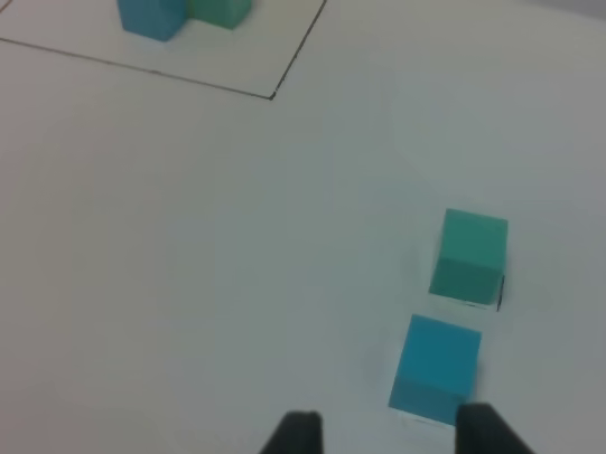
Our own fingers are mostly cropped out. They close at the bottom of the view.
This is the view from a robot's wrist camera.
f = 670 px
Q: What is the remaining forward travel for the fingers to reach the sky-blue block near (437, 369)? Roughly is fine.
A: roughly 21 centimeters
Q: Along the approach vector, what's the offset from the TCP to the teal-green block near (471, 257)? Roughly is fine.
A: roughly 28 centimeters
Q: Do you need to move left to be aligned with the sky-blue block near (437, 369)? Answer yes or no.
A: no
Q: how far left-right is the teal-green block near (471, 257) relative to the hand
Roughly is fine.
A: right 7 centimeters
